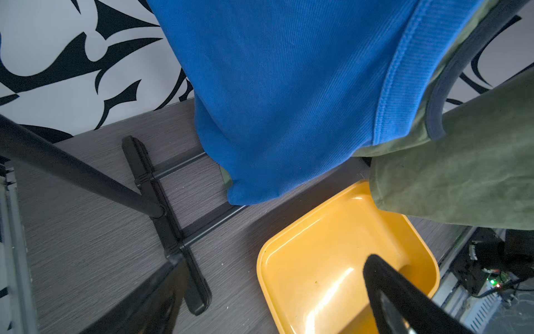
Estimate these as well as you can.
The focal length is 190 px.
Q: In the approach direction, what's the distance between the fingertips and the yellow tray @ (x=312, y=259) (inches)?
A: ~8.7 inches
Q: From the jaws, how far left or right is the yellow tray (inches)?
A: 3.6 inches right
